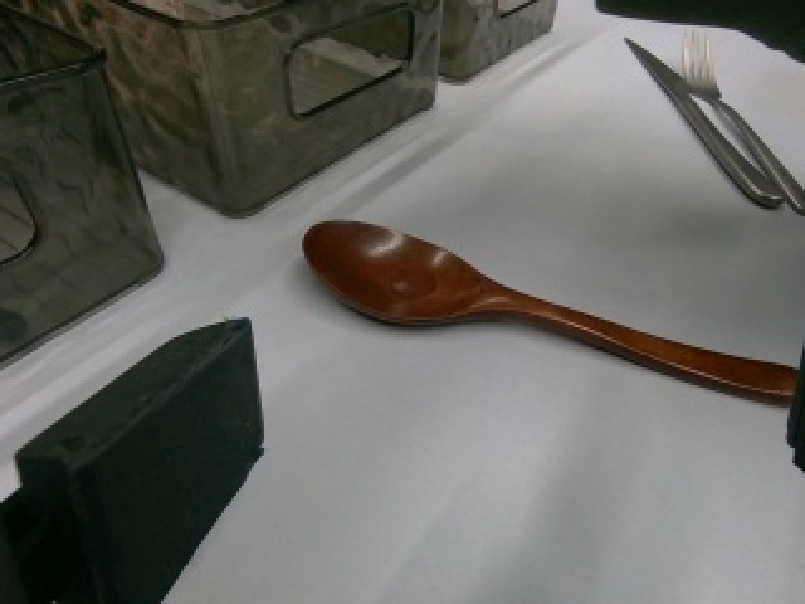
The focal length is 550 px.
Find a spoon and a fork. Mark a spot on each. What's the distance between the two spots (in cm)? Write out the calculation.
Spoon: at (398, 278), depth ≈ 19.5 cm
Fork: at (700, 69), depth ≈ 39.8 cm
Offset in the image plane ≈ 25.1 cm
Depth offset = 39.8 - 19.5 = 20.3 cm
Total distance = √(offset in the image plane² + depth offset²) = √(25.1² + 20.3²) = 32.3 cm
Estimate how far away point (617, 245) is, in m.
0.247
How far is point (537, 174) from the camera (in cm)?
28.0
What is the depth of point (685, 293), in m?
0.229
